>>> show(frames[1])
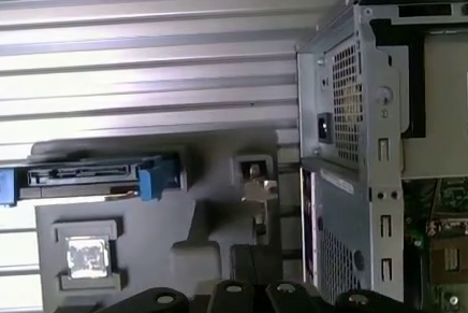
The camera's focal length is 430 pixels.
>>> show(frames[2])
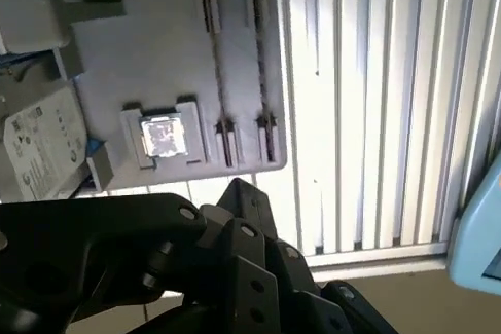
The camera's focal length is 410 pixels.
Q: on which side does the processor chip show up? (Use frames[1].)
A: left
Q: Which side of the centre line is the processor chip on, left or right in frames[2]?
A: left
